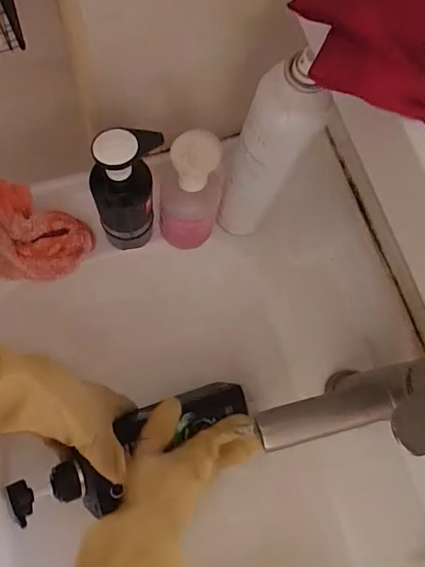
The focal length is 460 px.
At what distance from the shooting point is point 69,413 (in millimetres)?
384

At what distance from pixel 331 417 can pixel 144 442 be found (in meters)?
0.174

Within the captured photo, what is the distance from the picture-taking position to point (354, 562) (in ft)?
1.645

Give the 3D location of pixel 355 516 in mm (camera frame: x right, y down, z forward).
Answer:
(163, 268, 538)

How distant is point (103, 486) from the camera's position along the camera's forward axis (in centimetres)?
42.8

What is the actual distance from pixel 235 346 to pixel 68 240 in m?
0.226

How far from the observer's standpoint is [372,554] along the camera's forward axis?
0.499 metres

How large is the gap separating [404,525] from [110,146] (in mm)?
487

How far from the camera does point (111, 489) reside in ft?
1.401

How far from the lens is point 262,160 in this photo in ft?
1.201

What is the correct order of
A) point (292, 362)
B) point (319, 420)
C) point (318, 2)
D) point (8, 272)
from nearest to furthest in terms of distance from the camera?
point (318, 2), point (319, 420), point (8, 272), point (292, 362)

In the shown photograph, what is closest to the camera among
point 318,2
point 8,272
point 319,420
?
point 318,2

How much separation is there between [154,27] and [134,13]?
20 millimetres

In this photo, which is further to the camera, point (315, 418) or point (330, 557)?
point (330, 557)

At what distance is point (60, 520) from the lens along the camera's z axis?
0.407m

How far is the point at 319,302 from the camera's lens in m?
0.501

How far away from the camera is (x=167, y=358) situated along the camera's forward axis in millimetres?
546

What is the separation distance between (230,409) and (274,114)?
0.312 metres

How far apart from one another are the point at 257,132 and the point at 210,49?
0.397ft

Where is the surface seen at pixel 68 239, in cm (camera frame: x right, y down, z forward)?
(-14.4, -4.5, 44.8)

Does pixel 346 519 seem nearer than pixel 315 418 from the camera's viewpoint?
No

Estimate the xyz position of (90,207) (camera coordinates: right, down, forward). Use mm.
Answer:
(-133, -83, 487)

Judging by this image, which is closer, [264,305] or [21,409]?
[21,409]
